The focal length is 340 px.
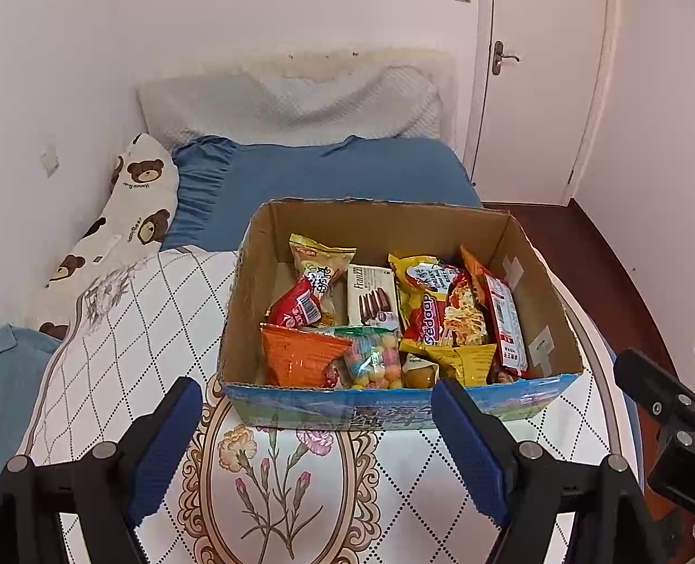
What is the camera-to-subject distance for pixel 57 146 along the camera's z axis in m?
0.77

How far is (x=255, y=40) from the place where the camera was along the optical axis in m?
1.16

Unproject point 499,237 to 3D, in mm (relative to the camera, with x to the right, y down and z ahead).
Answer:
(212, -61, 437)

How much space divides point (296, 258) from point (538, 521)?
1.243ft

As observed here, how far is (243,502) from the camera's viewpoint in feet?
0.89

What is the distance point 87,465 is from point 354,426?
0.897ft

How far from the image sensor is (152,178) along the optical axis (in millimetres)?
1113

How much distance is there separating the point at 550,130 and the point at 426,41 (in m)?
0.87

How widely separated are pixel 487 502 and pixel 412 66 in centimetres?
157.4

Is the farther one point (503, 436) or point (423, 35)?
point (423, 35)

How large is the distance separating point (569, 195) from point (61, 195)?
104.70 inches

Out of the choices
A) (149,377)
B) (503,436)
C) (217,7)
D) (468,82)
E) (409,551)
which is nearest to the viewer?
(503,436)

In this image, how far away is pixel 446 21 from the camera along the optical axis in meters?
1.13

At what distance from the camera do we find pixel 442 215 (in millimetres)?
414

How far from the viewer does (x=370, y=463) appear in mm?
299

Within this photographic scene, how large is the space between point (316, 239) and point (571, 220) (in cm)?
205.3

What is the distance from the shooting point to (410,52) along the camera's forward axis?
1.23 m

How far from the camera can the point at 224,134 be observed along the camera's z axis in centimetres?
141.0

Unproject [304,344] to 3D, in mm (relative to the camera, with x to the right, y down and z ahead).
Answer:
(-38, 55, 295)

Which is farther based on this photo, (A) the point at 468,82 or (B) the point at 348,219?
(A) the point at 468,82

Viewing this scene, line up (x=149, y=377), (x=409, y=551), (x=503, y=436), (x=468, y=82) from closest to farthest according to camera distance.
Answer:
(x=503, y=436) < (x=409, y=551) < (x=149, y=377) < (x=468, y=82)

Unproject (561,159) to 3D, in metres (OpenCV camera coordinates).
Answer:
(1.311, -0.727, 1.663)
